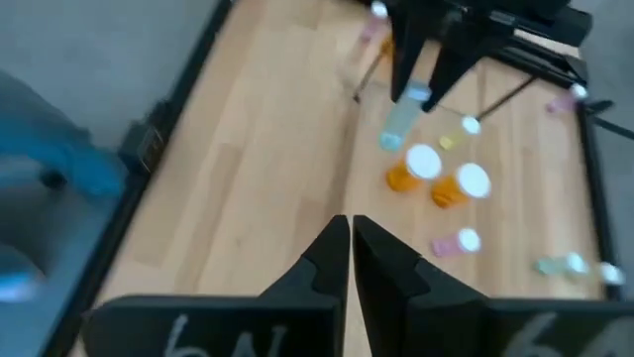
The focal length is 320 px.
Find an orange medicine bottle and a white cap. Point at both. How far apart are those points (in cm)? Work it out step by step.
Orange medicine bottle: at (419, 168), depth: about 38.0 cm
White cap: at (474, 181), depth: about 39.3 cm
Offset in the image plane: about 7.4 cm
Depth offset = 39.3 - 38.0 = 1.3 cm
Distance = sqrt(offset in the image plane^2 + depth offset^2) = sqrt(7.4^2 + 1.3^2) = 7.5 cm
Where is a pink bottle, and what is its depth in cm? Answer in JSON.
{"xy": [461, 243], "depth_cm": 36.3}
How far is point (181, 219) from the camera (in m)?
0.400
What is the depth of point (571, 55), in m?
0.745
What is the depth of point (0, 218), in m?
1.014
